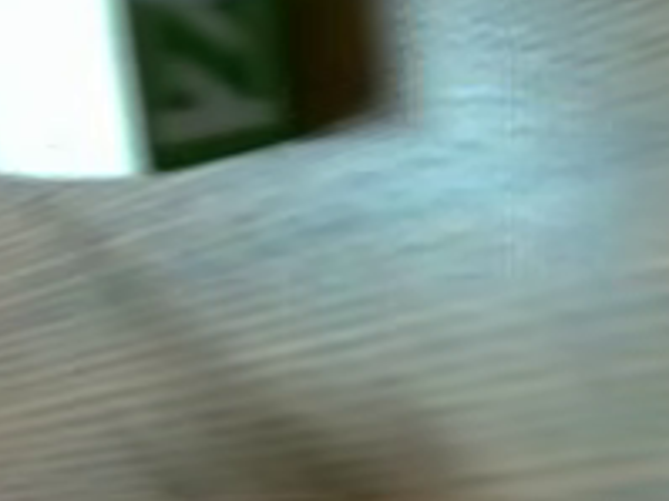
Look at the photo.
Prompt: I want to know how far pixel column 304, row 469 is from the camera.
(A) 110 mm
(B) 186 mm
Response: B

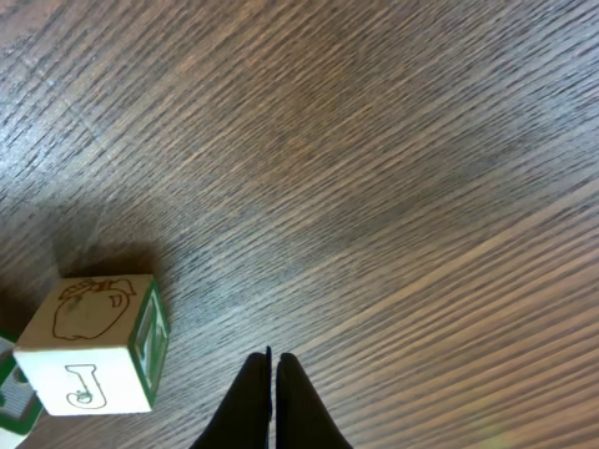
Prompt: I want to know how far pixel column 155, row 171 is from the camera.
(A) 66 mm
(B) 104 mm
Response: B

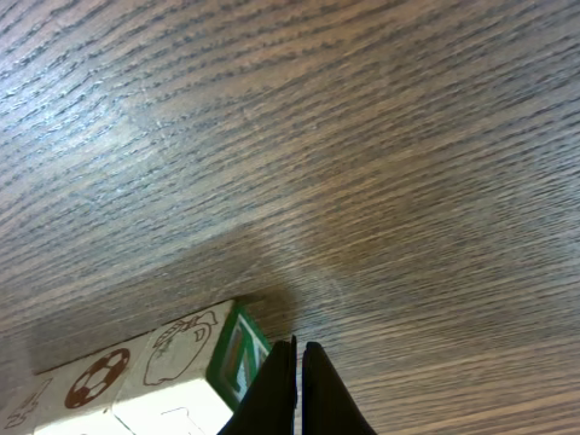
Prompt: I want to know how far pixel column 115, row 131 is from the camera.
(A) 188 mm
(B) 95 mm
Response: B

